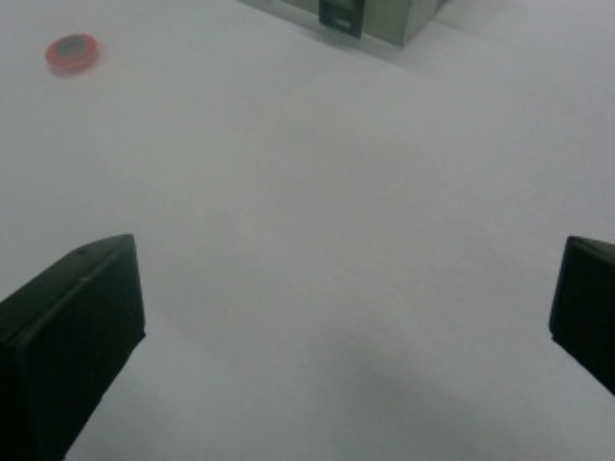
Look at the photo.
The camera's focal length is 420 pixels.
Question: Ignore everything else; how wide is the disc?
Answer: 0.030 m

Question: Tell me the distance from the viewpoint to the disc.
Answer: 0.238 m

